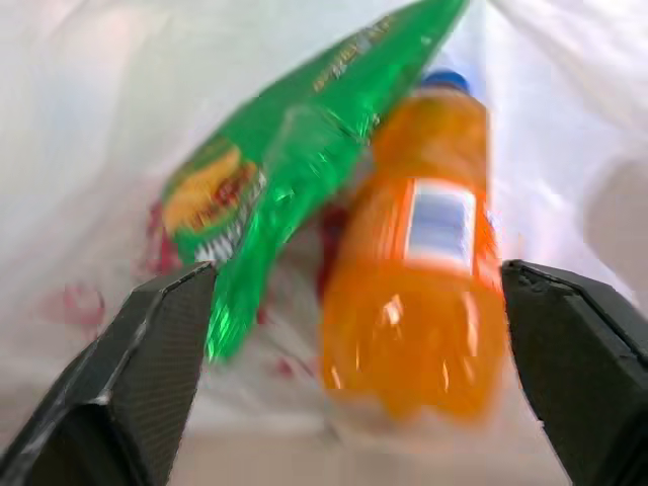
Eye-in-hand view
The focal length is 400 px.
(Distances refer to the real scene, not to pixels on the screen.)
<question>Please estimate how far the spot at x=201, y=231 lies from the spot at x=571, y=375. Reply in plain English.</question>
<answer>12.4 cm or so.</answer>
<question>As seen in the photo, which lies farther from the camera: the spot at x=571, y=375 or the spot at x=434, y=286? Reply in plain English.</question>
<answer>The more distant is the spot at x=434, y=286.</answer>
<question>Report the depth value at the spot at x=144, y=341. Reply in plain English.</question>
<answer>Somewhere near 6.4 cm.</answer>
